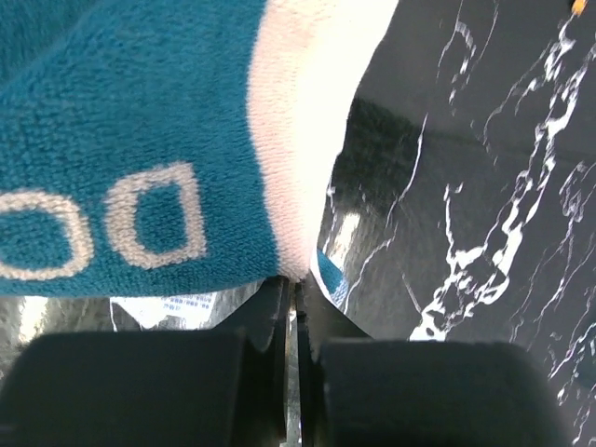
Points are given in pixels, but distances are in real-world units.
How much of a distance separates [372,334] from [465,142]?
0.437 feet

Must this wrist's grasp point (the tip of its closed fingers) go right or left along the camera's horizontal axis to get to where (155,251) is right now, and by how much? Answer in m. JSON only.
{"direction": "left", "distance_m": 0.041}

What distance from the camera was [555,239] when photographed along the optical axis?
8.68 inches

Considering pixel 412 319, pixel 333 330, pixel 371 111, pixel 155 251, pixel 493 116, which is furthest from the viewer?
pixel 412 319

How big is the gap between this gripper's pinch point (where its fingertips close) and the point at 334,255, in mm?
30

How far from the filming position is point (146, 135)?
0.328ft

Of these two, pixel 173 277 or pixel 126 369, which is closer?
pixel 126 369

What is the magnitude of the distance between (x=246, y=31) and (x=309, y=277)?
0.255 feet

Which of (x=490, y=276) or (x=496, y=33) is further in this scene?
(x=490, y=276)

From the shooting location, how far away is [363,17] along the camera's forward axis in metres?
0.123

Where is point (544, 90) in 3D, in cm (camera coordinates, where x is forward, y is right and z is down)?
(18.0, 12.3, -6.8)

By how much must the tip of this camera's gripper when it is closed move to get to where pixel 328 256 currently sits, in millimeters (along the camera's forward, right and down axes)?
(22, 15, -5)

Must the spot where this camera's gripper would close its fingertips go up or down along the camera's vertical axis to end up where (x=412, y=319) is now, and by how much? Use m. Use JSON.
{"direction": "down", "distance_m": 0.033}

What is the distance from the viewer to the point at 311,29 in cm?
11.3

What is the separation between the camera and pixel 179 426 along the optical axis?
0.036 m

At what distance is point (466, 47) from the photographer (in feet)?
0.518

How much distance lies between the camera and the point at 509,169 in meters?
0.190

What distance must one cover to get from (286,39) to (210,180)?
4.9 cm

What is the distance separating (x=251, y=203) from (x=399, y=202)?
0.288 feet

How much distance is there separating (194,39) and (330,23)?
44mm

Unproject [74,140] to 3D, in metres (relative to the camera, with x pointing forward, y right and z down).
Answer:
(0.095, -0.059, -0.023)

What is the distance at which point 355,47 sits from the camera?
4.98 inches

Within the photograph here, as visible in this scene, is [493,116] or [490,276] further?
[490,276]

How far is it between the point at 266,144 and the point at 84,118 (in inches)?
1.96

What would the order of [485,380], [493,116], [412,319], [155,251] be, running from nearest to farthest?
[485,380] → [155,251] → [493,116] → [412,319]

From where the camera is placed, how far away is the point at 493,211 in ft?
0.642

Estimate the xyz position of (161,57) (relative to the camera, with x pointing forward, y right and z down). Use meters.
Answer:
(0.098, -0.037, -0.046)
